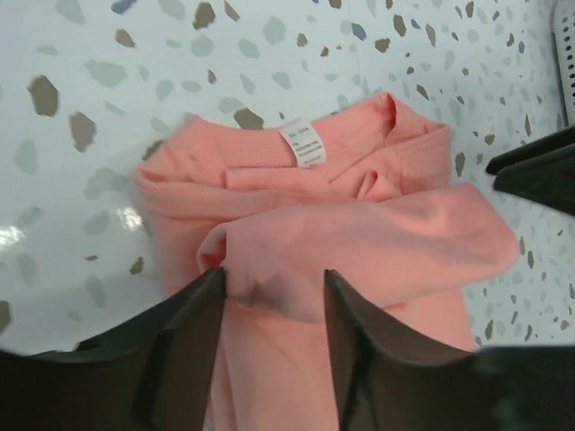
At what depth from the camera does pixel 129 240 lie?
0.194 metres

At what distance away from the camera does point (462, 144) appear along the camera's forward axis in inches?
13.34

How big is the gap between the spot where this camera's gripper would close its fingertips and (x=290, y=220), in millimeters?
44

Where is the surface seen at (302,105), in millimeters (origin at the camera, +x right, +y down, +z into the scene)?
(6, -81, 252)

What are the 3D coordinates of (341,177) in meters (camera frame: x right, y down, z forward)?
(0.036, -0.030, 0.259)

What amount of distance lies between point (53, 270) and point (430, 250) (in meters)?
0.213

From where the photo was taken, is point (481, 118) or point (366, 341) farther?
point (481, 118)

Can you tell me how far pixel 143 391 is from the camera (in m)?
0.072

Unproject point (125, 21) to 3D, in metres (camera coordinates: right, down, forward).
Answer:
(-0.096, -0.112, 0.197)

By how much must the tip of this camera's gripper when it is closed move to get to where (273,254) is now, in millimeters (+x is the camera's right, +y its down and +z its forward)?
(-2, -6, 26)

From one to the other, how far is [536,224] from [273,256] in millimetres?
369

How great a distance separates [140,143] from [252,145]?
0.066 metres

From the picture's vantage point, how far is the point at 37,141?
17.5 centimetres

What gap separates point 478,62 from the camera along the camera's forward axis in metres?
0.358

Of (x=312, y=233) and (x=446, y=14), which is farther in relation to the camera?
(x=446, y=14)

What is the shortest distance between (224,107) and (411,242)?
14.5 cm

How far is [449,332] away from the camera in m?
0.274

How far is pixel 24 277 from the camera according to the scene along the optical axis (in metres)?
0.170

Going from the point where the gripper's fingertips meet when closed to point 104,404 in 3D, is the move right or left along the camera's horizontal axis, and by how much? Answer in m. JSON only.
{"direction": "left", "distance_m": 0.023}

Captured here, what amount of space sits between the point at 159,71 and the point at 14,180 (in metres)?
0.096

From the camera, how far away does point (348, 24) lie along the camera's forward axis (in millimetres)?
276

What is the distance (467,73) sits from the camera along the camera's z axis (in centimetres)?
34.8

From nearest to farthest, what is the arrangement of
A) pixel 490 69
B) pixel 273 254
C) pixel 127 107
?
pixel 273 254
pixel 127 107
pixel 490 69

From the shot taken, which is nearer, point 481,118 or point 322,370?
point 322,370

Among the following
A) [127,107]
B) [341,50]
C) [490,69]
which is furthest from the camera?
[490,69]

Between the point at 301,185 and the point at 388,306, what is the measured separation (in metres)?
0.101

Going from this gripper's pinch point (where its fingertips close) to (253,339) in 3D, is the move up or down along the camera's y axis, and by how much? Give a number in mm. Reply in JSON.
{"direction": "down", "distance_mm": 41}
